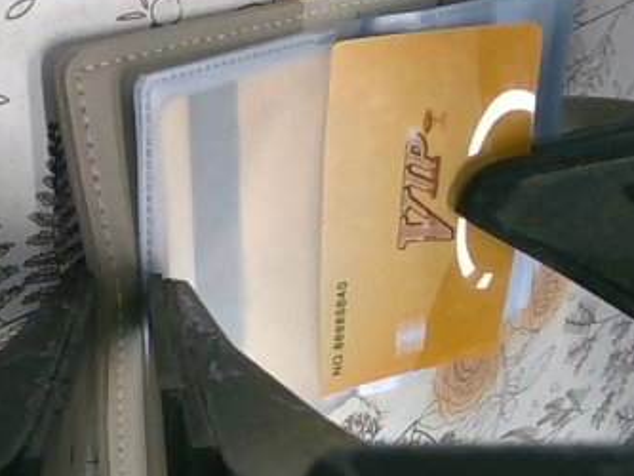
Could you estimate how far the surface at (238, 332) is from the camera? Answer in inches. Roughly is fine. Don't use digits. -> Seven inches
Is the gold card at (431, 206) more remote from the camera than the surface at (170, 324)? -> Yes
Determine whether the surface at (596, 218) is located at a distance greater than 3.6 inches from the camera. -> Yes
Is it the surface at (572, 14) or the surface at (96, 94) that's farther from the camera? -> The surface at (572, 14)
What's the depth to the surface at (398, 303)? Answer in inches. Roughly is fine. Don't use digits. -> Eight inches
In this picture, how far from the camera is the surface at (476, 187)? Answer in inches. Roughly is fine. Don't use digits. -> Eight inches
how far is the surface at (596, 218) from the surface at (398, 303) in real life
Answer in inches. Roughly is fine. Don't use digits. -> Two inches
